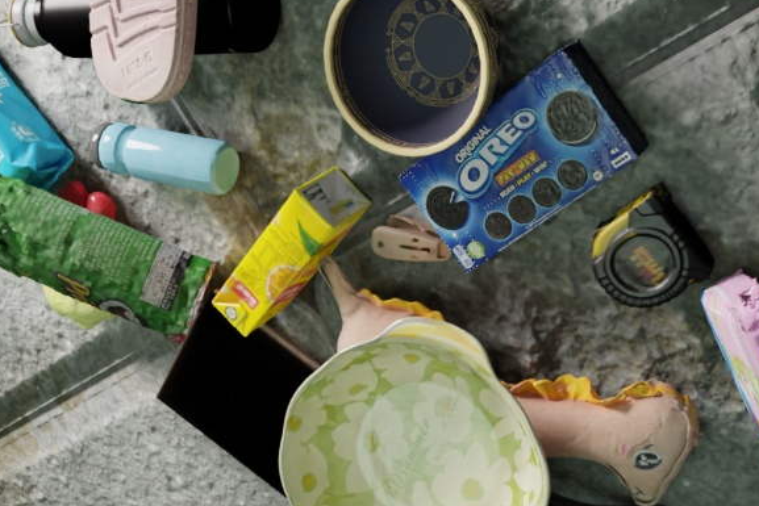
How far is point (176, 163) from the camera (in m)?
0.905
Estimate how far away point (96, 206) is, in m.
0.998
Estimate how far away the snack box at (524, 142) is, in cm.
77.5
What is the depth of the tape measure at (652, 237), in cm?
75.5
